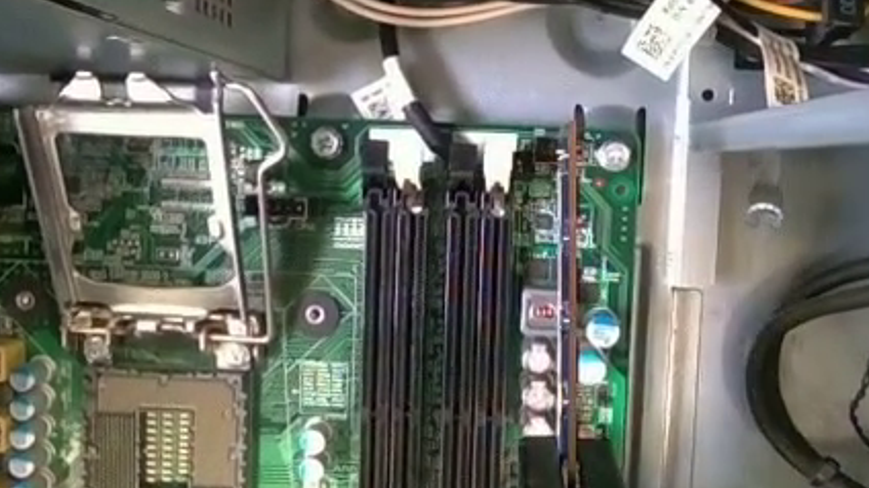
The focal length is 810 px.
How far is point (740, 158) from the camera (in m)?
0.216
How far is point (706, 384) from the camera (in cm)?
22.1
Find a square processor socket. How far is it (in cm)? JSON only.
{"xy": [167, 460], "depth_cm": 20.7}
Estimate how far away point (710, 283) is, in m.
0.209
